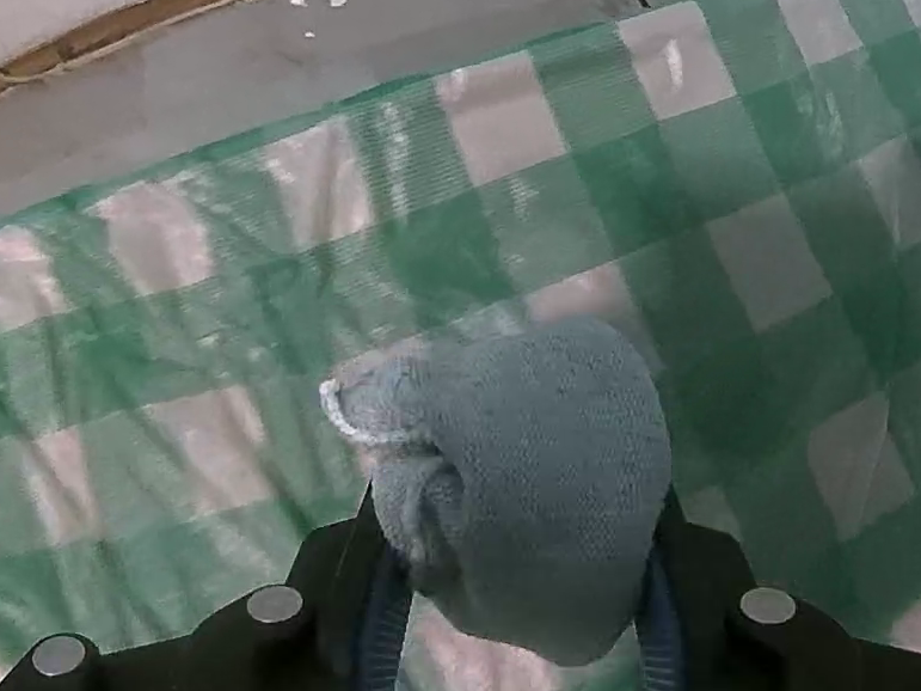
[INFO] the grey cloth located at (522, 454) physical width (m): 0.039
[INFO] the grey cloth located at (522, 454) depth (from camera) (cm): 8.9
